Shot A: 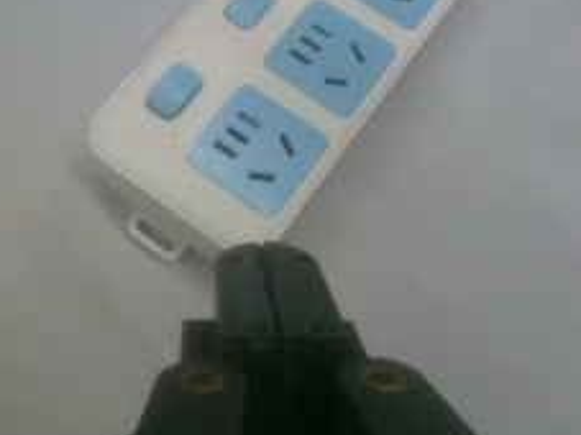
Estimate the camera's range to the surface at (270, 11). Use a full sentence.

The depth of the surface at (270, 11) is 195 mm.

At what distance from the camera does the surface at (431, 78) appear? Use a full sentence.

The range from the camera to the surface at (431, 78) is 233 mm.

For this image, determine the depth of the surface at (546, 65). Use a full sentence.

From the lens, the surface at (546, 65) is about 245 mm away.

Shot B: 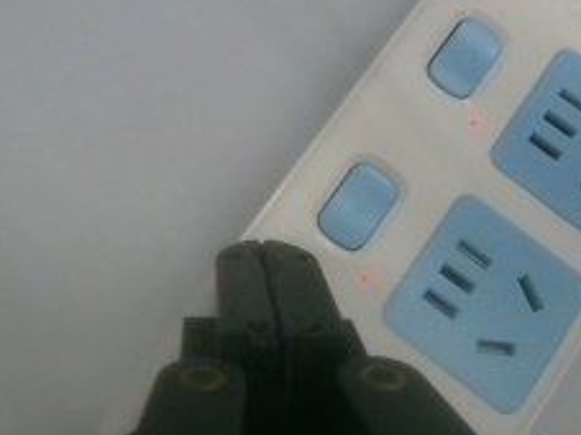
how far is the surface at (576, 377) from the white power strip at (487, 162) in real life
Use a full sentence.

From the white power strip at (487, 162) to the surface at (576, 377) it is 69 mm.

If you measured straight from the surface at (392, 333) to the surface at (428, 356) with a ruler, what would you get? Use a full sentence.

The real-world distance between the surface at (392, 333) and the surface at (428, 356) is approximately 9 mm.

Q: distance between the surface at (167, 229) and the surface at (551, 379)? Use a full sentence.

distance from the surface at (167, 229) to the surface at (551, 379) is roughly 92 mm

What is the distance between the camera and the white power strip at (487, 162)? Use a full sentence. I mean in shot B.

Measured from the camera, the white power strip at (487, 162) is 128 mm away.

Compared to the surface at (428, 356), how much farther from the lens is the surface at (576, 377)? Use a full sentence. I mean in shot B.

The difference in camera distance, the surface at (576, 377) minus the surface at (428, 356), is 38 mm.

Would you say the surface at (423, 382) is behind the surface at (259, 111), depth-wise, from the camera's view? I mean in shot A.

No

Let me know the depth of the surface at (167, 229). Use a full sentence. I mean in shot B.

The surface at (167, 229) lies at roughly 140 mm from the camera.

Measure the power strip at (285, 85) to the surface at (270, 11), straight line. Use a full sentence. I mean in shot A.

In the real scene, the power strip at (285, 85) and the surface at (270, 11) are separated by 29 mm, point to point.

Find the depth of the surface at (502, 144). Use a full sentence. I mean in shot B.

Seen from the camera, the surface at (502, 144) lies at a depth of 129 mm.

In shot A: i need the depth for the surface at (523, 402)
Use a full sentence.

The surface at (523, 402) sits 200 mm from the camera.

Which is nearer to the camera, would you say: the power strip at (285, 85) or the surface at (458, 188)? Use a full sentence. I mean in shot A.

Out of the power strip at (285, 85) and the surface at (458, 188), closest to the camera is the power strip at (285, 85).

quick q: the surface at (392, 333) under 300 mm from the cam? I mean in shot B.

Yes

